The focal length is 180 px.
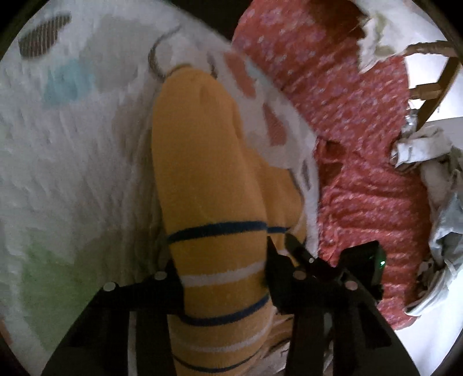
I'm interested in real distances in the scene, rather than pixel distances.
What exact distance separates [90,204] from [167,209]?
0.209 ft

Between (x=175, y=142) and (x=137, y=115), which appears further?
(x=137, y=115)

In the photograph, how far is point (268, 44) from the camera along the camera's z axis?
0.774 feet

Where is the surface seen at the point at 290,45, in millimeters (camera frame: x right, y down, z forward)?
(108, -265, 229)

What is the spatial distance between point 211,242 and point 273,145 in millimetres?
249

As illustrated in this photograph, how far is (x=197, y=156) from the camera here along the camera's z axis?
0.090 metres

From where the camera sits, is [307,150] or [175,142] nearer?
[175,142]

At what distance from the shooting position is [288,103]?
0.381 m

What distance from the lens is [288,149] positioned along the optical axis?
34.0cm

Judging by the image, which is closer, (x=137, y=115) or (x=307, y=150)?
(x=137, y=115)

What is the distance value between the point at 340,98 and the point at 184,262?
0.457m

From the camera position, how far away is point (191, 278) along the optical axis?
0.077 metres

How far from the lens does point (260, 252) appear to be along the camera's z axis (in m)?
0.090

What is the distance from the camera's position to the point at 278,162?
0.294m

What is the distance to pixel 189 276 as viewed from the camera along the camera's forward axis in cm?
7.7

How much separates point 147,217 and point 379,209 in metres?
0.660

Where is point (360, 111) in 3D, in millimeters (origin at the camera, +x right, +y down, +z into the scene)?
(342, -211, 341)
